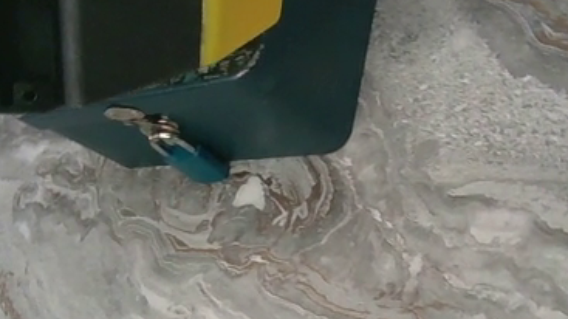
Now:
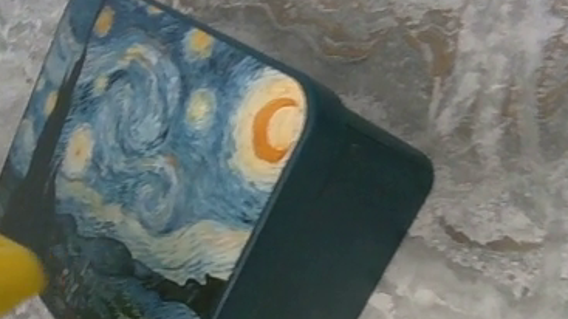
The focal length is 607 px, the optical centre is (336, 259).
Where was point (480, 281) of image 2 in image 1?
out of view
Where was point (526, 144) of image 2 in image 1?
out of view
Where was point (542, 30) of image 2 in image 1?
out of view
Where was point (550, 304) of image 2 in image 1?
out of view
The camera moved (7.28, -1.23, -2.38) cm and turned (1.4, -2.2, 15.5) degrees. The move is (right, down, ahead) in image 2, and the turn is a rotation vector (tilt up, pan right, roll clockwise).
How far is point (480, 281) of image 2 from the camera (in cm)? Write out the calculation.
In image 1: out of view, so can't triangulate
Estimated depth ~ 21.3 cm
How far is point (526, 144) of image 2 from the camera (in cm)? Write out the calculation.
In image 1: out of view, so can't triangulate
Estimated depth ~ 21.0 cm
